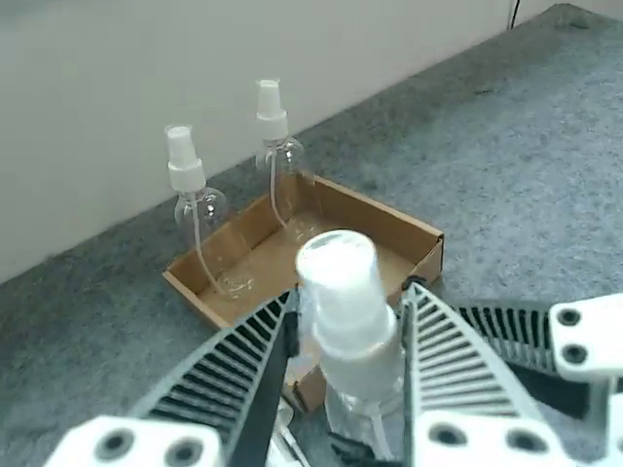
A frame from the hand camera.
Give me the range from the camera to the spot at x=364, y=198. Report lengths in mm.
About 354mm
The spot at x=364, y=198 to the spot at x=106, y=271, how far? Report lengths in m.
About 0.251m
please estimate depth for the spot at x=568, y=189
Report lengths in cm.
About 37.7cm
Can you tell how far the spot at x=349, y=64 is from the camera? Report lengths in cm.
About 51.9cm
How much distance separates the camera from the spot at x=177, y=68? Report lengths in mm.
About 420mm
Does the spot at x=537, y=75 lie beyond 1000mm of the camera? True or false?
False
